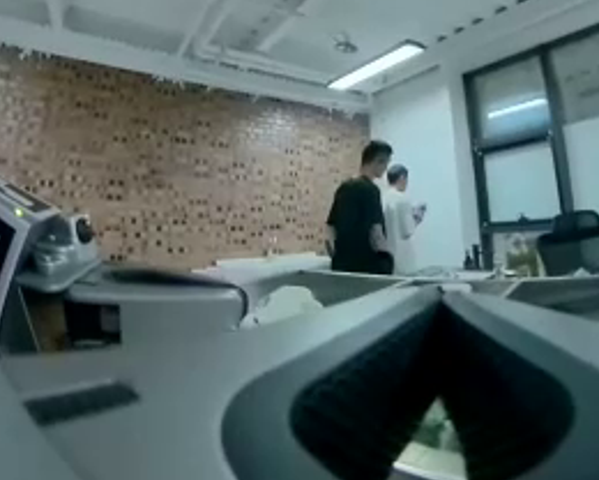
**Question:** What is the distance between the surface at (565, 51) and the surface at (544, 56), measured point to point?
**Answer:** 0.6 ft

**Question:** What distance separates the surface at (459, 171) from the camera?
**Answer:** 9.6 ft

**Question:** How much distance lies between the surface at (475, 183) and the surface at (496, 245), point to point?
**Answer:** 2.0 ft

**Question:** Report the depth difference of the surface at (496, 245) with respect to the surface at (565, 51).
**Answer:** 3.0 ft

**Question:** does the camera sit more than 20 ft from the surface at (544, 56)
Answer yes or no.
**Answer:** No

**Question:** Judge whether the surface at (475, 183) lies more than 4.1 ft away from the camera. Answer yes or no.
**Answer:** Yes

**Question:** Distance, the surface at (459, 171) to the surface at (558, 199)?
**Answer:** 3.1 ft

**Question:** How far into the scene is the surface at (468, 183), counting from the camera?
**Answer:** 9.7 ft

